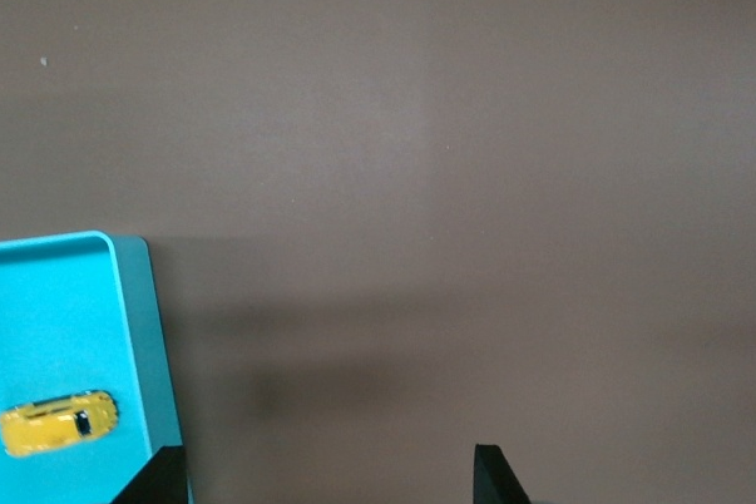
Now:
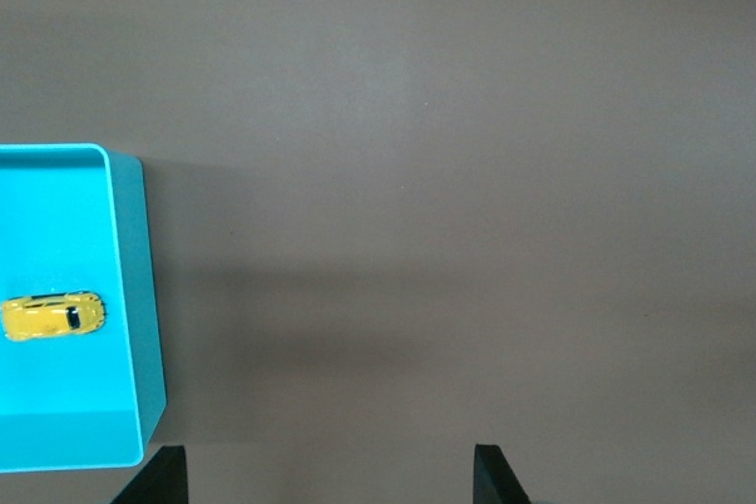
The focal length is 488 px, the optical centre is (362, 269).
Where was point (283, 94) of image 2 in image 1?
[295, 153]
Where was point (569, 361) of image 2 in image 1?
[632, 404]
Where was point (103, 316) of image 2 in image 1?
[116, 416]
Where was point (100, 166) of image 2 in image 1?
[104, 251]
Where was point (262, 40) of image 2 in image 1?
[267, 99]
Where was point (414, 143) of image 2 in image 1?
[439, 189]
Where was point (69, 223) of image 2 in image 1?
[71, 317]
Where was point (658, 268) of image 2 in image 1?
[714, 293]
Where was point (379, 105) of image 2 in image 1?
[398, 154]
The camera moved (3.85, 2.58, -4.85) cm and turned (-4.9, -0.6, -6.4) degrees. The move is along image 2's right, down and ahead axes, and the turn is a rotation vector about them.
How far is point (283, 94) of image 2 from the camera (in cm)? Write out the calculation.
In image 1: (295, 153)
Lens distortion: small
Corrected for the turn = (295, 153) rotated by (4.9, 0.6, 6.4) degrees = (315, 101)
Parallax in x = 315 - 283 = 32 px
Pixels from centre = 315 - 362 = -47 px
Depth = (focal length * move right - pixels from centre * move ahead) / parallax = (488 * 3.85 - (-47) * (-4.85)) / 32 = (1878.8 - 227.95) / 32 = 1650.85 / 32 = 51.6 cm
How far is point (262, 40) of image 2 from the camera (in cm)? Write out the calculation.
In image 1: (267, 99)
Lens distortion: small
Corrected for the turn = (267, 99) rotated by (4.9, 0.6, 6.4) degrees = (292, 41)
Parallax in x = 292 - 262 = 30 px
Pixels from centre = 292 - 362 = -70 px
Depth = (focal length * move right - pixels from centre * move ahead) / parallax = (488 * 3.85 - (-70) * (-4.85)) / 30 = (1878.8 - 339.5) / 30 = 1539.3 / 30 = 51.3 cm
